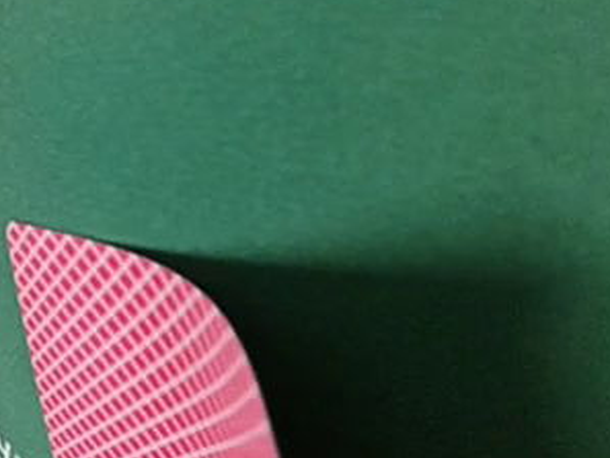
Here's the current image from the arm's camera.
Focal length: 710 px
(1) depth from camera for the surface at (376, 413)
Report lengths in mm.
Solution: ~70 mm
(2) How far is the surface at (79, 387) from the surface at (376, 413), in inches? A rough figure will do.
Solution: ~2 in
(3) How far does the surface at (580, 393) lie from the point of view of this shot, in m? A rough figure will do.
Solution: ~0.06 m
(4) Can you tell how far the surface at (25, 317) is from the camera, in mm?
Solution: ~111 mm
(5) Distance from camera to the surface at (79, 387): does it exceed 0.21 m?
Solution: No
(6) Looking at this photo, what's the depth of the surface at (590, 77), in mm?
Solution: ~48 mm
